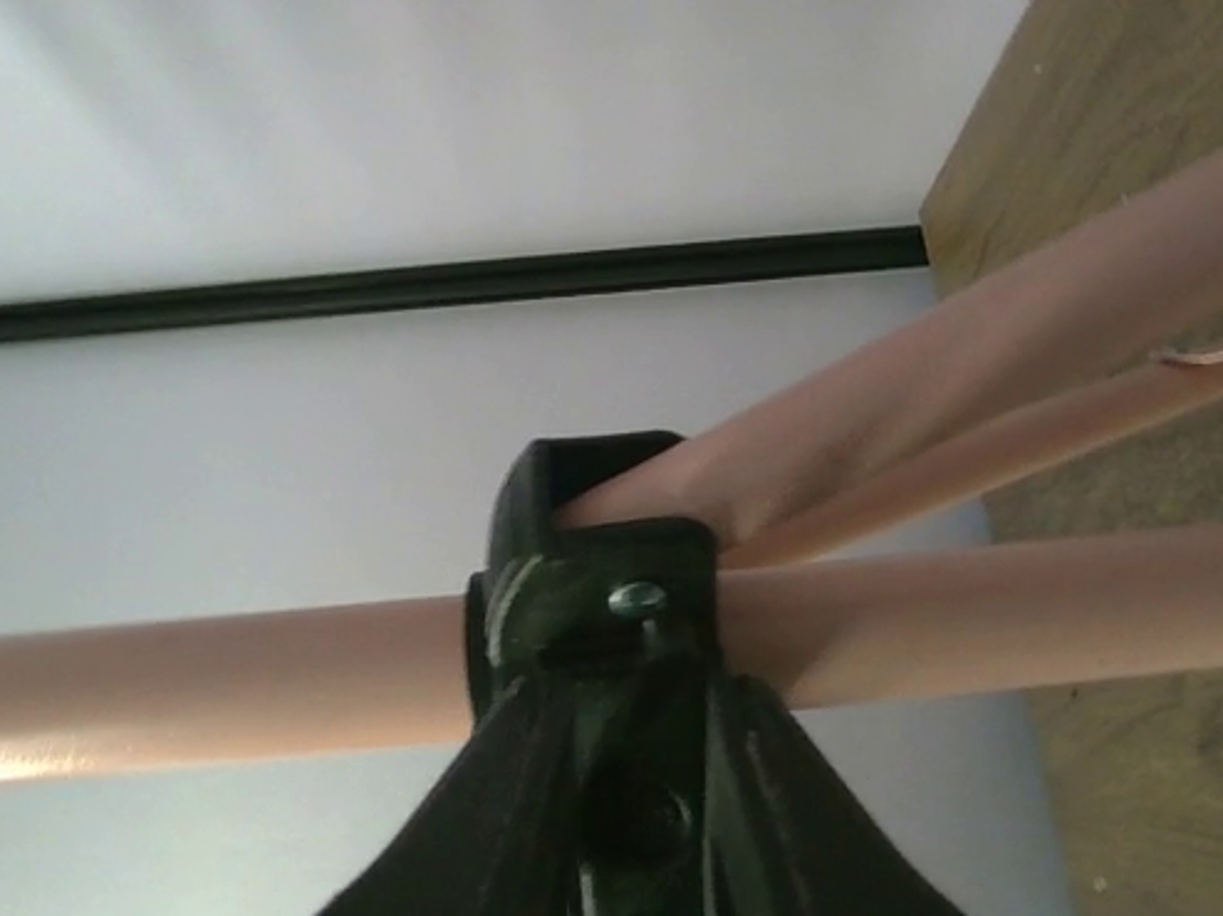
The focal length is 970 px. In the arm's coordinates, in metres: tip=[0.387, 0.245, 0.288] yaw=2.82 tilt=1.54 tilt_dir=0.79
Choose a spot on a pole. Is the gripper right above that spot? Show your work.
Pole: pixel (159, 694)
Going straight down, the gripper lands at: (639, 732)
Gap right in the picture ≈ -0.003 m
Gap up in the picture ≈ -0.018 m, after correcting for the viewing angle (in raw pixels, the point is above the landing spot)
Picture right, in the arm's axes = (cos(yaw), sin(yaw)) = (cos(2.82), sin(2.82)) = (-0.949, 0.316)
Picture up, in the arm's axes = (-sin(yaw), cos(yaw)) = (-0.316, -0.949)
Move = gap right × picture right + gap up × picture up = -0.003 × (-0.949, 0.316) + (-0.018) × (-0.316, -0.949) = (0.009, 0.016) m
Target = tip + move = (0.387, 0.245) + (0.009, 0.016) = (0.396, 0.261) m
Length of the move = √(0.009² + 0.016²) = 0.018 m
Lined up (within 0.02 m)? 0.018 < 0.02, so yes
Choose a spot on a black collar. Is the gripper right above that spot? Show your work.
Black collar: pixel (580, 558)
Going straight down, the gripper lands at: (639, 732)
Gap right in the picture ≈ -0.018 m
Gap up in the picture ≈ 0.001 m
Picture right, in the arm's axes = (cos(yaw), sin(yaw)) = (cos(2.82), sin(2.82)) = (-0.949, 0.316)
Picture up, in the arm's axes = (-sin(yaw), cos(yaw)) = (-0.316, -0.949)
Move = gap right × picture right + gap up × picture up = -0.018 × (-0.949, 0.316) + 0.001 × (-0.316, -0.949) = (0.017, -0.007) m
Target = tip + move = (0.387, 0.245) + (0.017, -0.007) = (0.404, 0.238) m
Length of the move = √(0.017² + (-0.007)²) = 0.018 m
Lined up (within 0.02 m)? 0.018 < 0.02, so yes
